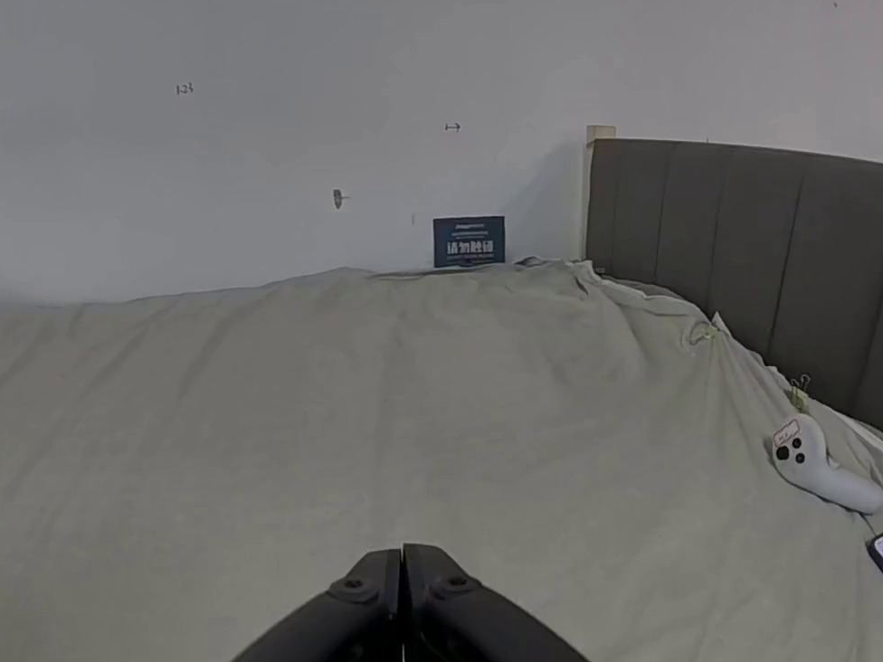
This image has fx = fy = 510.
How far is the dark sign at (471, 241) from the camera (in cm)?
126.0
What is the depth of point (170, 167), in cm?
105.7
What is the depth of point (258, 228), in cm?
113.8
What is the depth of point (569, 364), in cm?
64.0
